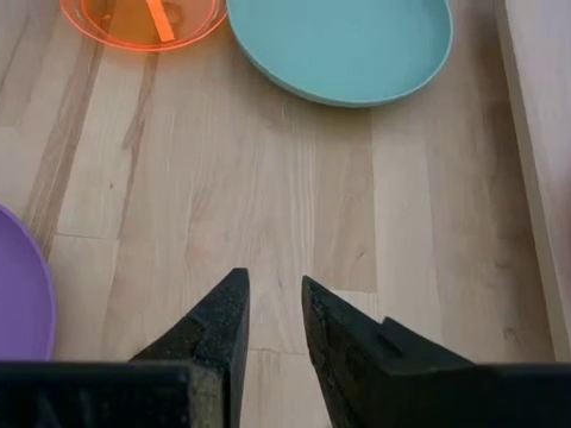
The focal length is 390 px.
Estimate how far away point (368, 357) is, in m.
0.063
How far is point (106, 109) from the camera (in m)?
0.308
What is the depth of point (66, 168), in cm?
28.8
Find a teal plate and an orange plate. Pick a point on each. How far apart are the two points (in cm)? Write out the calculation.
Teal plate: pixel (351, 52), depth ≈ 34.2 cm
Orange plate: pixel (142, 25), depth ≈ 34.0 cm
Gap in the image plane ≈ 18.8 cm
Depth gap = 34.2 - 34.0 = 0.2 cm
Distance = sqrt(gap in the image plane^2 + depth gap^2) = sqrt(18.8^2 + 0.2^2) = 18.8 cm
